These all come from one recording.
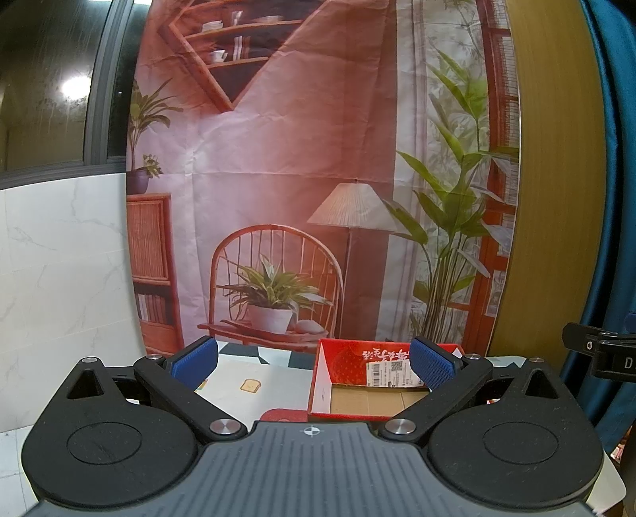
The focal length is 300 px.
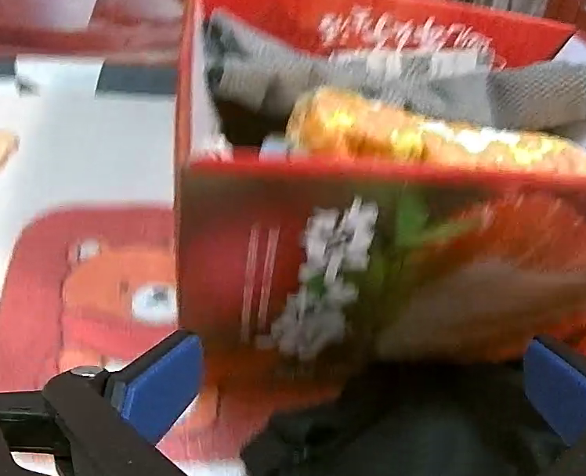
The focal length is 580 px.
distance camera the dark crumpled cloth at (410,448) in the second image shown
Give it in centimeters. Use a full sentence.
The distance from the camera to the dark crumpled cloth at (410,448) in the second image shown comes out to 22.6cm.
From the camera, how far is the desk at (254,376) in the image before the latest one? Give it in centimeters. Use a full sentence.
The range from the camera to the desk at (254,376) in the image before the latest one is 63.0cm.
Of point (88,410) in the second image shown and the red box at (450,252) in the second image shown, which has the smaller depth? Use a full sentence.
Of point (88,410) in the second image shown and the red box at (450,252) in the second image shown, the camera is closer to point (88,410) in the second image shown.
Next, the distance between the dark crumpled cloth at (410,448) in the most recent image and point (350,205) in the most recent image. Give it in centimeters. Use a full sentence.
Point (350,205) in the most recent image lies at a distance from the dark crumpled cloth at (410,448) in the most recent image of about 10.6cm.
